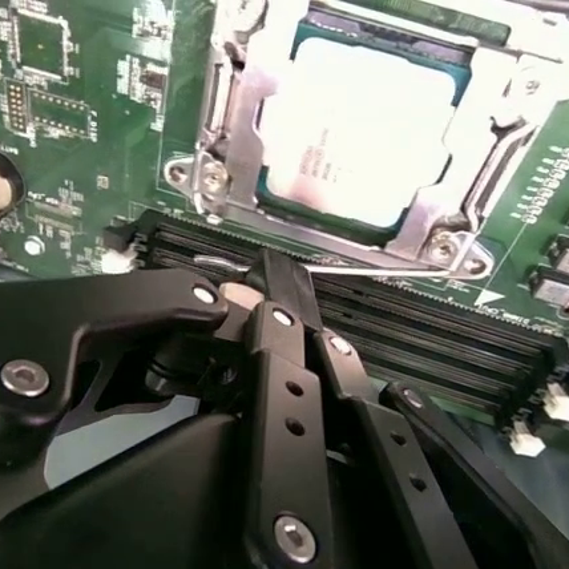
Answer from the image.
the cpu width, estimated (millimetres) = 48
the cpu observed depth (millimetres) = 134
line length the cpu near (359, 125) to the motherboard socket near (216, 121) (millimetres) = 39
